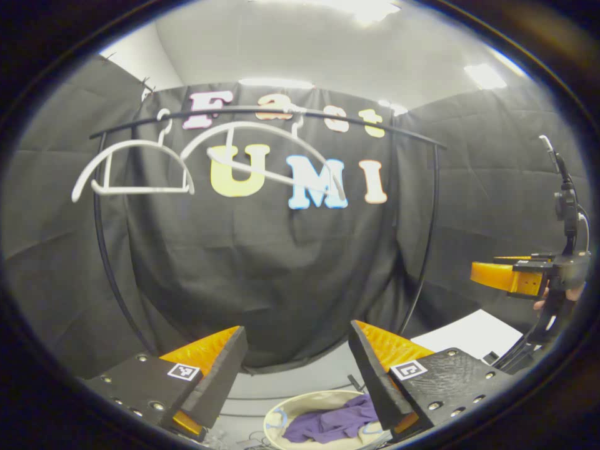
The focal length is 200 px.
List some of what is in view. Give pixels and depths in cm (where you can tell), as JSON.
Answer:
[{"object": "cream laundry hamper", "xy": [282, 415]}, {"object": "black rail", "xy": [246, 110], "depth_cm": 31.2}]

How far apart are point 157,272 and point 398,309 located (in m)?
1.508

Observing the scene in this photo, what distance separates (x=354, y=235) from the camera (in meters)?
1.118

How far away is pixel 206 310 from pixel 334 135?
139.4cm

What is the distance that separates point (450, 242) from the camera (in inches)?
37.82

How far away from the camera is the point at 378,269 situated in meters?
1.217

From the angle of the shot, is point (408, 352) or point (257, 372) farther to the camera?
point (257, 372)

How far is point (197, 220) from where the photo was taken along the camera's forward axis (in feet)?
2.885

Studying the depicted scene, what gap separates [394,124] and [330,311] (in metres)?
1.645

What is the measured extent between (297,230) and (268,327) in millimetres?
669

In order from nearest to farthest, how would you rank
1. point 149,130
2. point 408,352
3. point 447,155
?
point 408,352, point 149,130, point 447,155

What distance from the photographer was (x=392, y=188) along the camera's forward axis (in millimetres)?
1264

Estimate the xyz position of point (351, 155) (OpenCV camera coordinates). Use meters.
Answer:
(0.332, -0.505, 1.177)

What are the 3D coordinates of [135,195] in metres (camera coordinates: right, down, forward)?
(-0.836, -0.179, 0.757)

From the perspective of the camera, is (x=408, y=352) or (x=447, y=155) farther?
(x=447, y=155)

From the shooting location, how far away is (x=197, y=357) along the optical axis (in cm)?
8.6

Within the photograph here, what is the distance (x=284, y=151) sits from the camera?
1.051m

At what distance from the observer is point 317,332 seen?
1.166m
